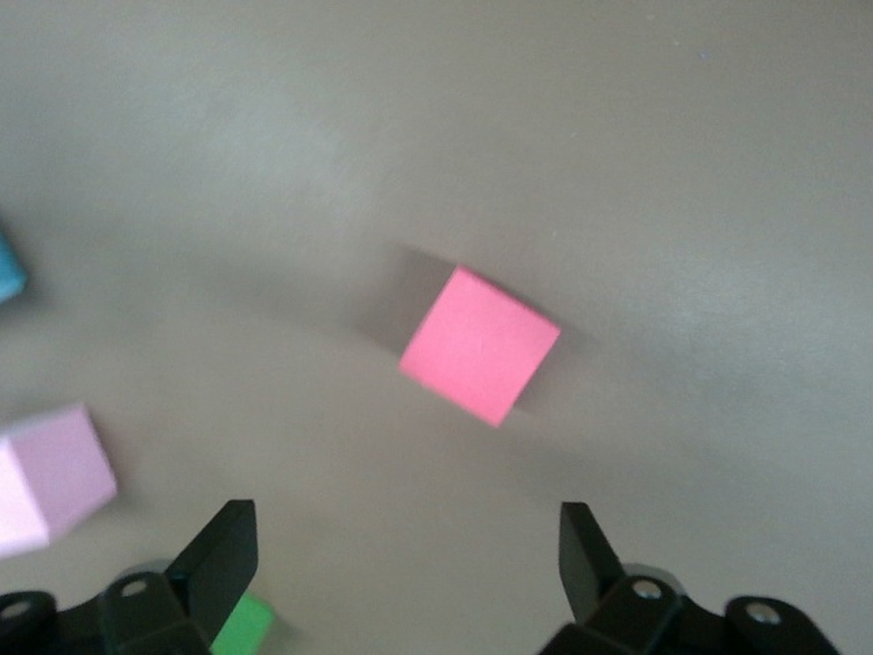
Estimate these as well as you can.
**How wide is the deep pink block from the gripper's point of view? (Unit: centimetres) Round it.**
I'd estimate 6 centimetres.

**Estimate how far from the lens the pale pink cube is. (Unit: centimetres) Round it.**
It's 30 centimetres away.

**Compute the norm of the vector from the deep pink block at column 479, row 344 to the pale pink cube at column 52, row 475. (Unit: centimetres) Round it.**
Estimated: 26 centimetres.

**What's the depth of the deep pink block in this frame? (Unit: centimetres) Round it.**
26 centimetres.

